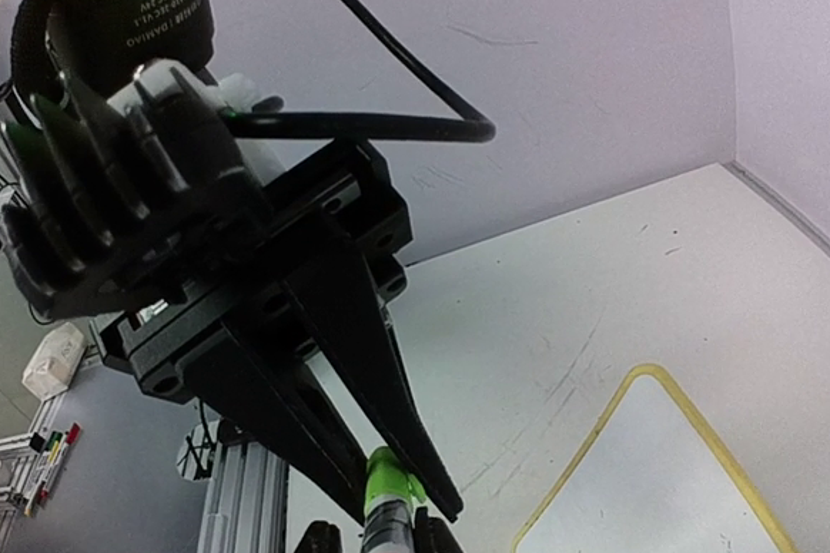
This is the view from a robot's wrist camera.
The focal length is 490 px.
**For a narrow frame that holds only half the photo, left or right, which half should go in so the part of the yellow-rimmed whiteboard at column 655, row 535 is excluded?**
Left

**If the yellow-rimmed whiteboard at column 655, row 535 must end up exactly halfway across the photo, which way does it travel, right or left?**
Left

